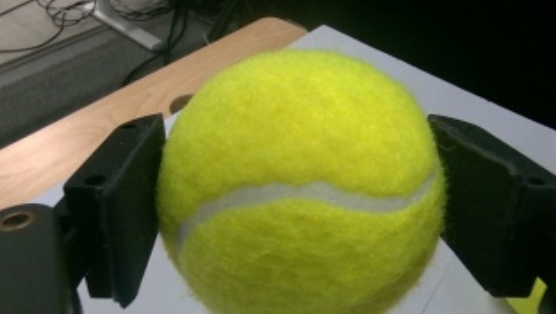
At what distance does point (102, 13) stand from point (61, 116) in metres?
0.708

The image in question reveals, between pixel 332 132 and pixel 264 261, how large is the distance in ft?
0.091

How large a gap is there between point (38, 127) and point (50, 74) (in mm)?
339

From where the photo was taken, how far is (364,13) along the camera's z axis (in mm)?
1327

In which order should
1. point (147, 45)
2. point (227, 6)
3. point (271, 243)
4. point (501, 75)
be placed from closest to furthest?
point (271, 243) < point (501, 75) < point (227, 6) < point (147, 45)

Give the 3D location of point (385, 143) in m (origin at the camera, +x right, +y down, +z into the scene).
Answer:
(0.021, -0.003, 0.076)

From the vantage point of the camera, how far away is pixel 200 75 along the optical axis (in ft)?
1.665

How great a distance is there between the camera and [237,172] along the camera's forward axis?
75mm

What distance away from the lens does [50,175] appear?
1.205ft

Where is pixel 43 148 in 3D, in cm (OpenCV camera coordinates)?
(-24.1, -0.8, 39.1)

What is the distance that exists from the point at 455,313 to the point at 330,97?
276mm

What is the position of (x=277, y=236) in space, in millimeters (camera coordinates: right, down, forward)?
(0, 15, 72)

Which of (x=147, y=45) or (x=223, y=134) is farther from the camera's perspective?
(x=147, y=45)

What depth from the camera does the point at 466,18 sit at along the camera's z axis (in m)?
1.052

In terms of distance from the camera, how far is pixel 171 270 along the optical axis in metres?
0.289

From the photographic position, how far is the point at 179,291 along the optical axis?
27.8cm

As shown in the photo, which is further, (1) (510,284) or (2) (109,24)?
(2) (109,24)

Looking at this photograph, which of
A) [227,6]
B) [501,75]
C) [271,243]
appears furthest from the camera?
[227,6]

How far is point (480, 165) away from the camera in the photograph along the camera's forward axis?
86 mm

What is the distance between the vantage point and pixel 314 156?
0.238 feet

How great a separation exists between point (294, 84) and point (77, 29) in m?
2.058

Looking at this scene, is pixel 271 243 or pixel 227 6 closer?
pixel 271 243
